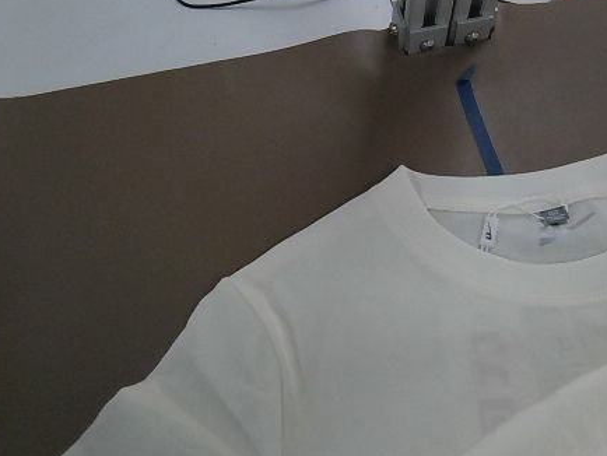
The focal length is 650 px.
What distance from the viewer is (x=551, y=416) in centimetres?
33.5

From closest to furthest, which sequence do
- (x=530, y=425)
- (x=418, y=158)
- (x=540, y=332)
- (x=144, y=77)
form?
(x=530, y=425) < (x=540, y=332) < (x=418, y=158) < (x=144, y=77)

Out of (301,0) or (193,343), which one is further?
(301,0)

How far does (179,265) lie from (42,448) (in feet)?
0.399

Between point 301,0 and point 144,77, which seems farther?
point 301,0

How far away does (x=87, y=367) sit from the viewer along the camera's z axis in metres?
0.368

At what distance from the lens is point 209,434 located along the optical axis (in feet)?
1.125

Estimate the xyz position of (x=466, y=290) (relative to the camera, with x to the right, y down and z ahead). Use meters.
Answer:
(0.094, 0.036, 0.372)

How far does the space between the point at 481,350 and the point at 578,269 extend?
0.078 m

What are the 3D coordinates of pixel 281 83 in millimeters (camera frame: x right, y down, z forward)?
(-15, -102, 452)

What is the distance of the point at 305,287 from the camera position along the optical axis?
1.241 ft

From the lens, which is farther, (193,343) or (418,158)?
(418,158)

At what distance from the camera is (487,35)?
450 mm

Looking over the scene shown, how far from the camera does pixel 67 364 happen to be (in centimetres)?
36.9

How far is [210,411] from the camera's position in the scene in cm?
34.7

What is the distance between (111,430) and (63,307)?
0.081 meters

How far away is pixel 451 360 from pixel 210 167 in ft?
0.636

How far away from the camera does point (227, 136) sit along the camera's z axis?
435mm

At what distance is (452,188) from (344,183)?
2.67 inches

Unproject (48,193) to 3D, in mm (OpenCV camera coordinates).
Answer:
(-165, -22, 422)

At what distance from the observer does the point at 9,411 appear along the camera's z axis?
0.359 metres

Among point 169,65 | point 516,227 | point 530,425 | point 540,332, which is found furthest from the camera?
point 169,65

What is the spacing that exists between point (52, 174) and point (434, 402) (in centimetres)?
28.0
